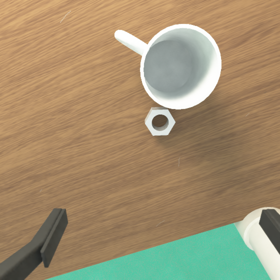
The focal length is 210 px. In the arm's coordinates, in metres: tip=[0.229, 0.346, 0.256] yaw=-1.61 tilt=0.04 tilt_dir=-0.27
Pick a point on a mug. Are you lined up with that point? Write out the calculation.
Mug: at (177, 64)
Going straight down, the gripper lands at: (149, 119)
Gap right in the image ≈ 0.039 m
Gap up in the image ≈ 0.074 m
Image right, in the arm's axes = (cos(yaw), sin(yaw)) = (cos(-1.61), sin(-1.61)) = (-0.039, -0.999)
Image up, in the arm's axes = (-sin(yaw), cos(yaw)) = (0.999, -0.039)
Move = gap right * image right + gap up * image up = 0.039 * (-0.039, -0.999) + 0.074 * (0.999, -0.039) = (0.072, -0.042) m
New position = tip + move = (0.229, 0.346) + (0.072, -0.042) = (0.301, 0.304) m
Distance to move = sqrt(0.072^2 + (-0.042)^2) = 0.083 m
Lined up (within 0.02 m)? 0.083 >= 0.02, so no
